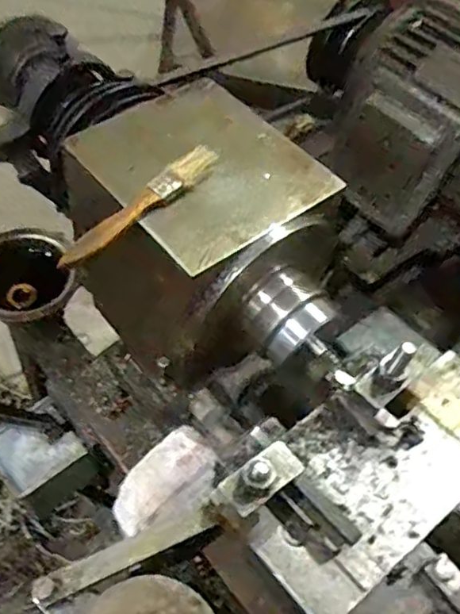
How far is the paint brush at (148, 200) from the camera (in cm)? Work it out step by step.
Edge pixels: (58, 261), (216, 152)
True size across the view ≈ 14.3 cm
Apparent size = √((216 - 58)² + (261 - 152)²) = 192 px
Focal length ≈ 600 px
Depth = focal length · true size / apparent size = 600 · 14.3 / 192 = 44.7 cm
